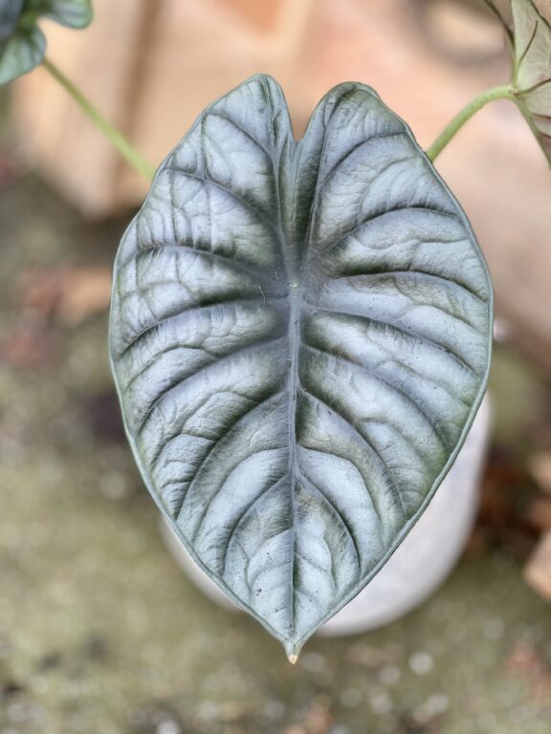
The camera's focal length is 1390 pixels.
Question: Which is further into the scene, the green plant stem at [102, 123] or pixel [273, 604]?
Answer: the green plant stem at [102, 123]

Question: Which is further into the scene, pixel [169, 576] or the large silver-green leaf at [297, 344]?
Answer: pixel [169, 576]

Question: Which is further into the scene, the white ceramic pot or pixel [27, 456]?
Answer: pixel [27, 456]

Question: If I drew a straight line from the green plant stem at [102, 123] to the white ceramic pot at [409, 555], how long would it be?
Answer: about 18.1 cm

Question: Quick one: depth of pixel [312, 300]?
Answer: about 39.6 cm

